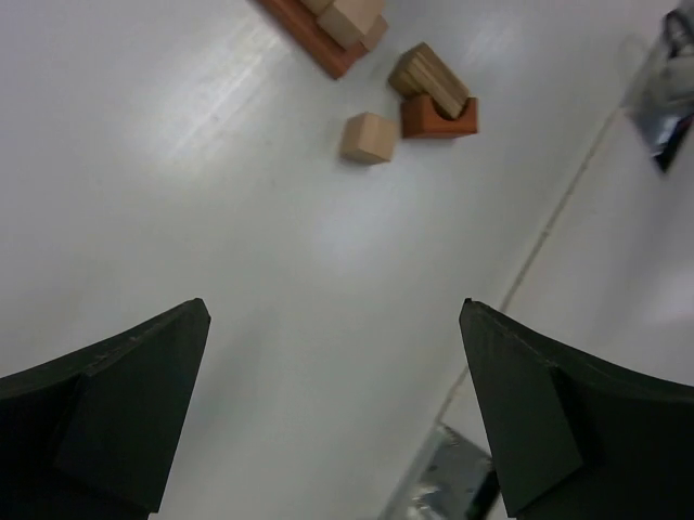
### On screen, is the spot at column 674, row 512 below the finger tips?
yes

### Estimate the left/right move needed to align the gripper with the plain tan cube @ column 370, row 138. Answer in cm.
2.2 cm to the right

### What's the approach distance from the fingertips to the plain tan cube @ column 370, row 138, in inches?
7.4 in

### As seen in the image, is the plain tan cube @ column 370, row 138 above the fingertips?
yes

